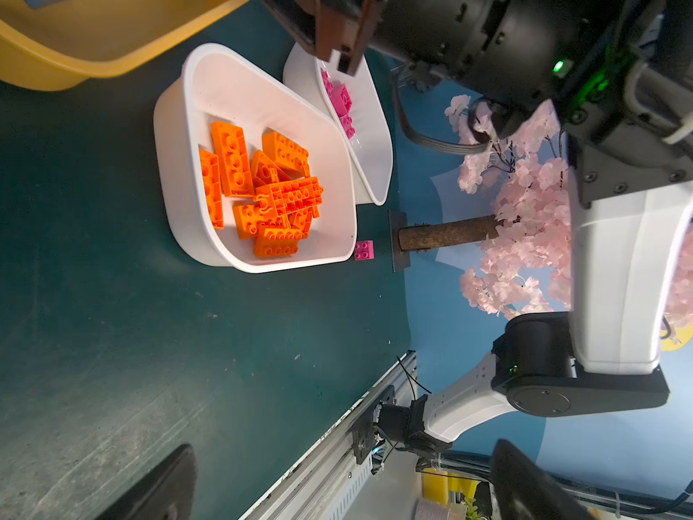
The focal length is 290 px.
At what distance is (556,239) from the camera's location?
54.8cm

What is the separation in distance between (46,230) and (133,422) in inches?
5.24

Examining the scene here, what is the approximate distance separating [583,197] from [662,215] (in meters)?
0.04

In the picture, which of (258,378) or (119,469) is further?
(258,378)

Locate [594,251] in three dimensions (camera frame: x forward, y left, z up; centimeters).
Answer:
(20.4, -17.2, 0.5)

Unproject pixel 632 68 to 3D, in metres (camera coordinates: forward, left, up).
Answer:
(0.136, -0.125, 0.078)

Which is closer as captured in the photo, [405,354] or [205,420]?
[205,420]

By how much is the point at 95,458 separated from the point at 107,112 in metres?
0.22

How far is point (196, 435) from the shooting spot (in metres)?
0.24

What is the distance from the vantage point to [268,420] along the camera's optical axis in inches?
12.54

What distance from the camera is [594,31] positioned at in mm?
138

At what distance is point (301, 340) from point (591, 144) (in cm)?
33.2

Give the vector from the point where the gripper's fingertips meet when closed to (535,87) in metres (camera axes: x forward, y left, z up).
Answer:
(0.063, -0.095, 0.138)

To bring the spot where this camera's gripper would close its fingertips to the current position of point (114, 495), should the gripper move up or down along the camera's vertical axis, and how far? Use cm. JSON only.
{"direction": "down", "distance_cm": 9.4}

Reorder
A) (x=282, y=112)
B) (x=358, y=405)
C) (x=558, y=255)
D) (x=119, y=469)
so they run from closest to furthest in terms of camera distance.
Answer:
(x=119, y=469) < (x=282, y=112) < (x=358, y=405) < (x=558, y=255)

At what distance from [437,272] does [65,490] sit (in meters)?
0.77

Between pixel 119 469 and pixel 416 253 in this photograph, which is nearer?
pixel 119 469

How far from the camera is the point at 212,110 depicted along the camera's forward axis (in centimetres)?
28.8

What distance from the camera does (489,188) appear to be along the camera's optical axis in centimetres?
72.7

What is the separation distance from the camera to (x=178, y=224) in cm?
22.9

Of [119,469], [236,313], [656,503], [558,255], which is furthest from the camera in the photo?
[656,503]

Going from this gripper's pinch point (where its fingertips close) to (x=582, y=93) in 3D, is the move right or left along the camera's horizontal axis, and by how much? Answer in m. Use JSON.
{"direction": "right", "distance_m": 0.116}

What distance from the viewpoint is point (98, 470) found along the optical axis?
0.18 meters

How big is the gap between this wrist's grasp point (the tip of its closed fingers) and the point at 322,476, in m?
0.39

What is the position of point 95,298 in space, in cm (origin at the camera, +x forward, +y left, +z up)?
(19.5, 17.0, -2.5)

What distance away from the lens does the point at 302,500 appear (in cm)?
35.5

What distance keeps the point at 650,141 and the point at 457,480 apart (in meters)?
1.03
